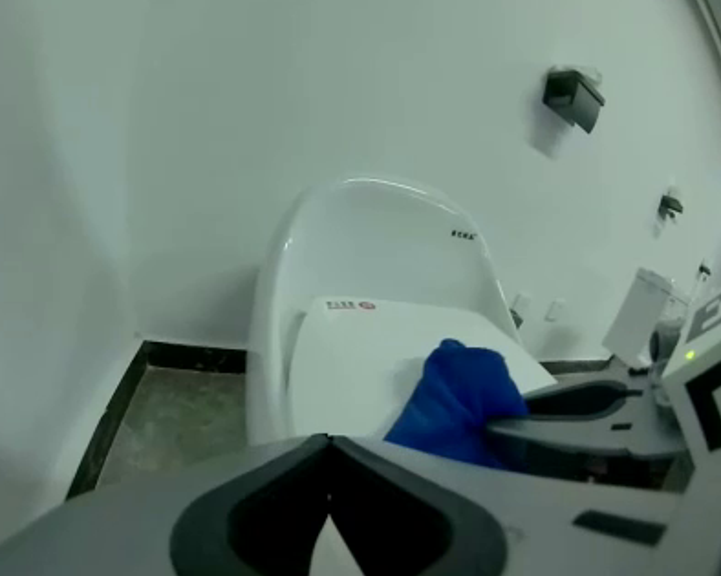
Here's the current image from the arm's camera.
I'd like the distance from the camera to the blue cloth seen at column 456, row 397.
Approx. 0.18 m.
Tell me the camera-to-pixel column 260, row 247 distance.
Approx. 0.65 m.
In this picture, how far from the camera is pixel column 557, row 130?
Approx. 0.74 m.
